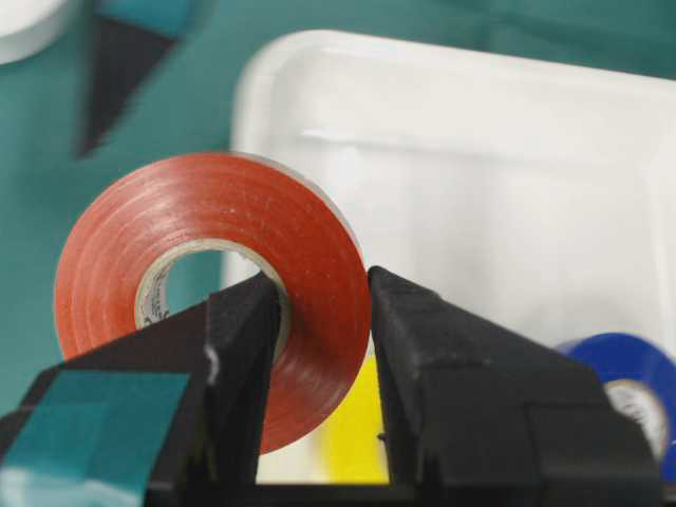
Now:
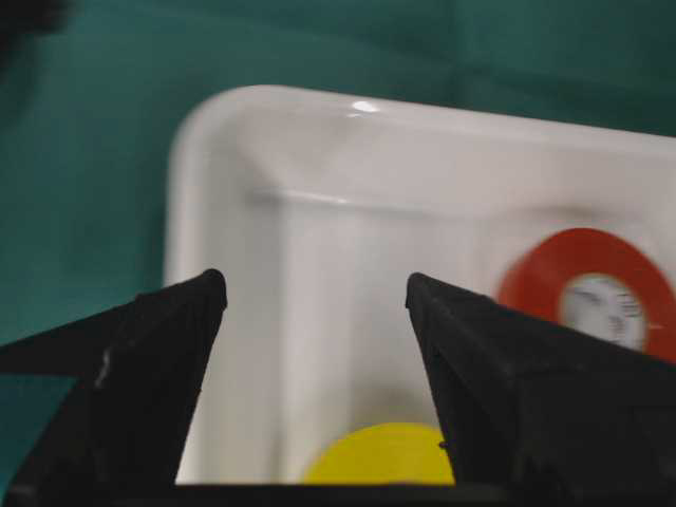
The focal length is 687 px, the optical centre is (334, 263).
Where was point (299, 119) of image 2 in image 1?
[346, 63]
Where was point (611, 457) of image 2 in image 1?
on the gripper
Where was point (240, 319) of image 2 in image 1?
hidden
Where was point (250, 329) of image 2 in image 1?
hidden
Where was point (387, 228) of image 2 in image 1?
[421, 166]
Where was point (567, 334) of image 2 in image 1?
on the gripper
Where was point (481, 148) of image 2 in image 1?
[509, 90]
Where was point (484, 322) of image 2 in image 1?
on the gripper
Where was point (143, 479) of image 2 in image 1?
on the gripper
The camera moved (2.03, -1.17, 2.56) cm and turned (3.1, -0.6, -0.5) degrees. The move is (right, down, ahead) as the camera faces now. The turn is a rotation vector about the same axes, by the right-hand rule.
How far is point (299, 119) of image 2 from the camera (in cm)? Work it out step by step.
Same point in image 1: (346, 63)
Lens distortion: small
Corrected for the turn = (346, 63) rotated by (-3.1, 0.6, 0.5) degrees = (355, 103)
Disparity in x = 355 − 299 = 56 px
Pixels from centre = 355 − 334 = 21 px
Depth = (focal length × move right − pixels from centre × move ahead) / disparity = (687 × 2.03 − 21 × 2.56) / 56 = (1394.61 − 53.76) / 56 = 1340.85 / 56 = 23.9 cm
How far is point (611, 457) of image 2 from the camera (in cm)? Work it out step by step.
Same point in image 1: it moves with the camera, so can't triangulate
Depth ≈ 7.9 cm
